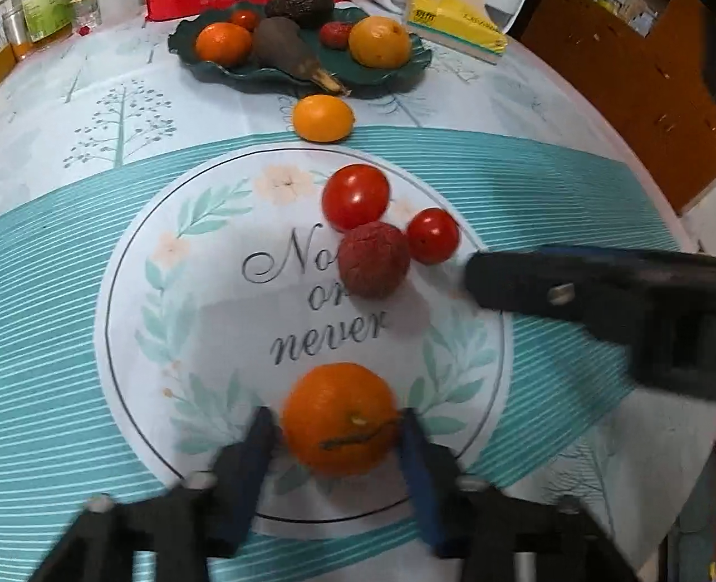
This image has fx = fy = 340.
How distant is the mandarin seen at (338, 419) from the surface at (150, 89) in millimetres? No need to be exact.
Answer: Roughly 279 mm.
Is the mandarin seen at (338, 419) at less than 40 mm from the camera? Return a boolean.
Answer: False
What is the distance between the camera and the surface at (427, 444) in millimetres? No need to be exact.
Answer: Roughly 92 mm.
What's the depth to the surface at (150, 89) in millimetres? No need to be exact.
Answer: Roughly 203 mm.
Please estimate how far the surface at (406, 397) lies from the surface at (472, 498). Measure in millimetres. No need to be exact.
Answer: Roughly 71 mm.
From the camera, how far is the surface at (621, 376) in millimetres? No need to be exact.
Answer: Roughly 176 mm.
